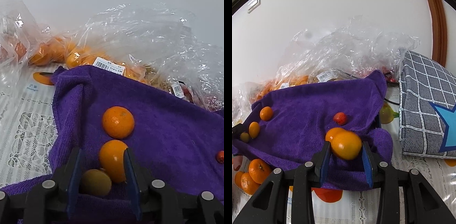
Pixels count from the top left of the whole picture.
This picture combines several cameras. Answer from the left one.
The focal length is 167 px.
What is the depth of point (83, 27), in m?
0.306
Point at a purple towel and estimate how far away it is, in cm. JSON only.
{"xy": [160, 123], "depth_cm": 26.3}
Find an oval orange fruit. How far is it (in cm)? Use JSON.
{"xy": [112, 162], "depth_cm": 14.4}
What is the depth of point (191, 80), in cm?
34.3
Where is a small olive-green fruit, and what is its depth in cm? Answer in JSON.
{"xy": [96, 183], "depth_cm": 12.2}
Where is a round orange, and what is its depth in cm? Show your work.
Location: (117, 122)
Opposite edges: (106, 110), (130, 134)
Span in pixels = √((130 − 106)² + (134 − 110)²) = 34 px
Real span ≈ 4.1 cm
Depth = focal length × real span / span in pixels = 167 × 4.1 / 34 = 20.1 cm
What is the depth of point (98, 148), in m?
0.181
